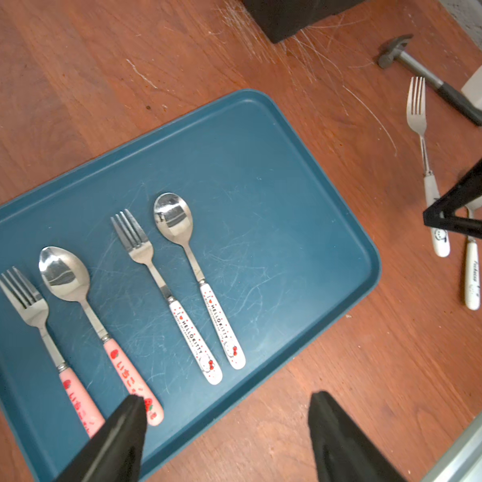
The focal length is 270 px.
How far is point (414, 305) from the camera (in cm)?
31.4
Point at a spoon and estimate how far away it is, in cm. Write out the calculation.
Position in the image: (62, 268)
Opposite edges: (44, 247), (158, 401)
Apparent size = √((158 − 44)² + (401 − 247)²) = 192 px
Physical size ≈ 17.0 cm
Distance from the camera = focal length × physical size ÷ apparent size = 270 × 17.0 ÷ 192 = 23.9 cm
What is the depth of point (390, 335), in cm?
30.1
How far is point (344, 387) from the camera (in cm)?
28.1
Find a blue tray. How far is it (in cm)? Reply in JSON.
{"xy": [284, 250], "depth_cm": 30.2}
